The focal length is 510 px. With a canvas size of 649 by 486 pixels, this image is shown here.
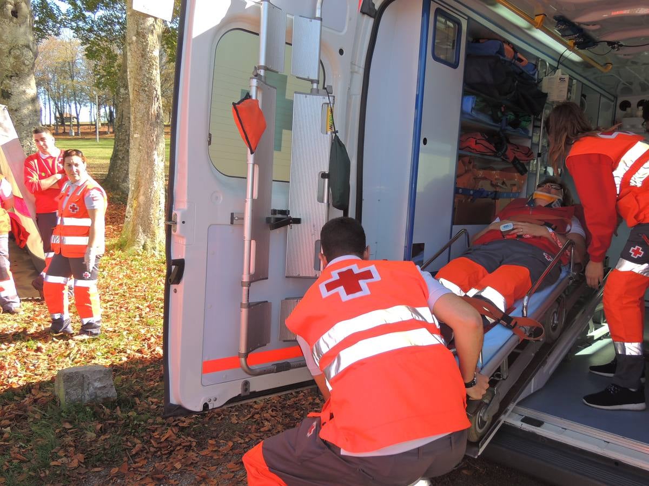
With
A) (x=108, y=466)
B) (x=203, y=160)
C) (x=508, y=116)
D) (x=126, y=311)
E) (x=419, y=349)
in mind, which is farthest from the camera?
(x=126, y=311)

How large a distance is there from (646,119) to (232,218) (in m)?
5.09

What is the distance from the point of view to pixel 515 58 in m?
4.73

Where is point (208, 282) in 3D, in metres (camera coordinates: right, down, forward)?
(-0.60, 0.21, 2.65)

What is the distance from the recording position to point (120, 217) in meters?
11.7

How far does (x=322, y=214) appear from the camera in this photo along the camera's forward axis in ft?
9.66

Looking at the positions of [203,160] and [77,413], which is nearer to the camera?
[203,160]

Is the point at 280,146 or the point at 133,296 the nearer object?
the point at 280,146

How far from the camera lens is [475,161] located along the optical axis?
5102 mm

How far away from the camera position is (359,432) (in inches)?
64.2

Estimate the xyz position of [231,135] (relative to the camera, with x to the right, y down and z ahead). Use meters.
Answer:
(-0.50, -0.57, 2.72)

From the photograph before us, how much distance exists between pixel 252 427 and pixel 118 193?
1069 cm

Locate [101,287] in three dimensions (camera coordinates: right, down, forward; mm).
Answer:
(-2974, 595, 6797)

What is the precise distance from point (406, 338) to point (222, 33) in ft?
6.00

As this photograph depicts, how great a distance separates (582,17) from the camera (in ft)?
12.8

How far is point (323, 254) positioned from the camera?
2150 millimetres

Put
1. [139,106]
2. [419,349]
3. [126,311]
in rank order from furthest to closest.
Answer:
[139,106] > [126,311] > [419,349]

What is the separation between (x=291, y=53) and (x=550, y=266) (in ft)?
6.70

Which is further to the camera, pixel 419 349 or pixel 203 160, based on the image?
pixel 203 160

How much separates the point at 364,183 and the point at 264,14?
1.23m

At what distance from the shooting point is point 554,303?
11.3 feet

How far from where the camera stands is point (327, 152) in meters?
2.92

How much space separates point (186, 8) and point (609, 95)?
623 centimetres
